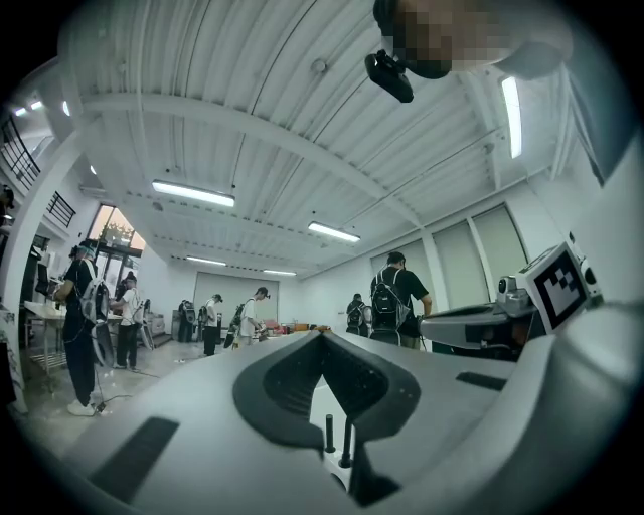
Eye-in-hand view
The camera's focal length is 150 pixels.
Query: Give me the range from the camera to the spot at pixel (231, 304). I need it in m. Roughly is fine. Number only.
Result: 5.35
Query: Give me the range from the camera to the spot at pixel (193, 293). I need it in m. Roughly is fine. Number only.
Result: 4.64
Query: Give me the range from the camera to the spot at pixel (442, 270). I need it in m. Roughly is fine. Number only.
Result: 2.86
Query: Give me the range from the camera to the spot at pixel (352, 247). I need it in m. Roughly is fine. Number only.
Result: 4.69
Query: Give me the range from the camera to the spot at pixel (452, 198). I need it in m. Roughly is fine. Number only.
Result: 2.42
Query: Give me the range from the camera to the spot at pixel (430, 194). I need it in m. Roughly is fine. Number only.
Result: 2.38
